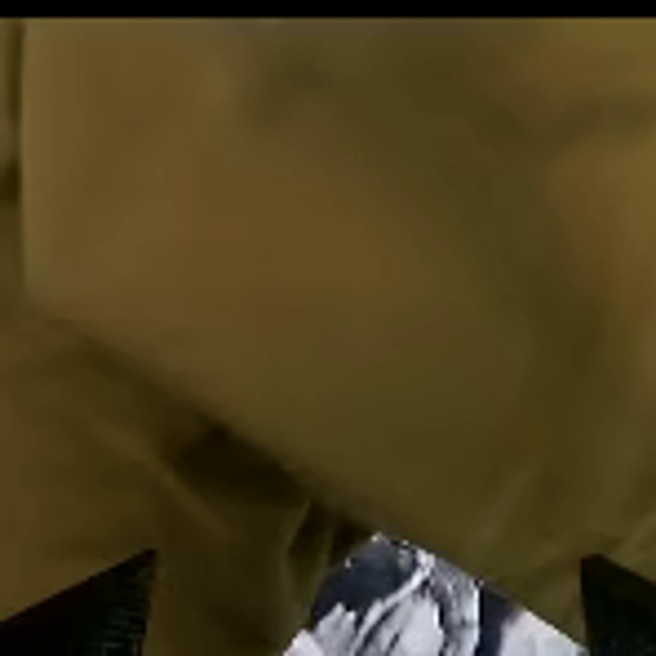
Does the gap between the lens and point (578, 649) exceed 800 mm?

No

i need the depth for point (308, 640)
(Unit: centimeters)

31.5 cm

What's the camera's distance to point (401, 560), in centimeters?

31.5 cm

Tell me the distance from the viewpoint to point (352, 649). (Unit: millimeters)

318 mm

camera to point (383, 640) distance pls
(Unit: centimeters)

32.0 cm

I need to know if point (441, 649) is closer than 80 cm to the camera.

Yes

